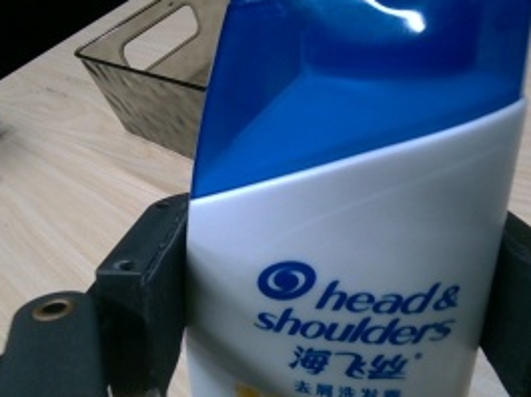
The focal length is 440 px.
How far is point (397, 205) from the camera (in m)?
0.065
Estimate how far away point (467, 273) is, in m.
0.071
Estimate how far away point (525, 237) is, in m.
0.077
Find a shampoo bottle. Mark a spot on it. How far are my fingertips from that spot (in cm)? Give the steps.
Where the fingertips would meet: at (314, 215), depth ~ 11.2 cm
Shampoo bottle: at (357, 199), depth ~ 6.5 cm
Forward = object depth - fingertip depth = 6.5 - 11.2 = -4.7 cm
Right of the fingertips ~ 0.3 cm
Down from the fingertips ~ -0.5 cm
Distance = sqrt(forward**2 + right**2 + down**2) = sqrt((-4.7)**2 + 0.3**2 + (-0.5)**2) = 4.7 cm
